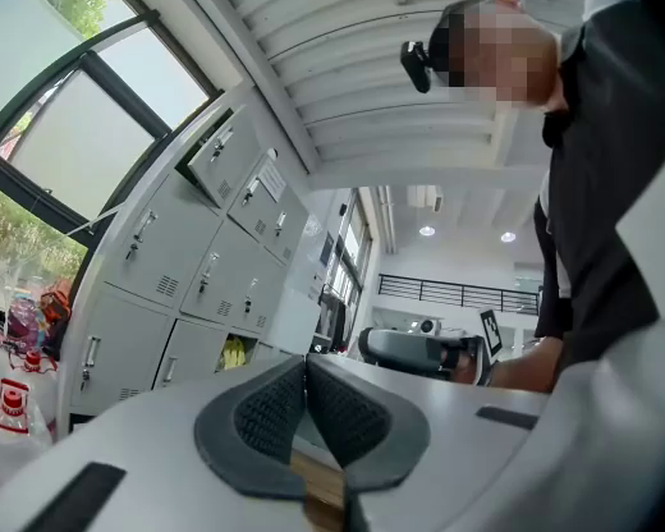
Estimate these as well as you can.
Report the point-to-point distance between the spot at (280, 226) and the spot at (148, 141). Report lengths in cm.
118 centimetres
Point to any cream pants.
no cream pants visible
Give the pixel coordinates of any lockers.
(187, 280)
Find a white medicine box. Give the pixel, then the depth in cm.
not in view
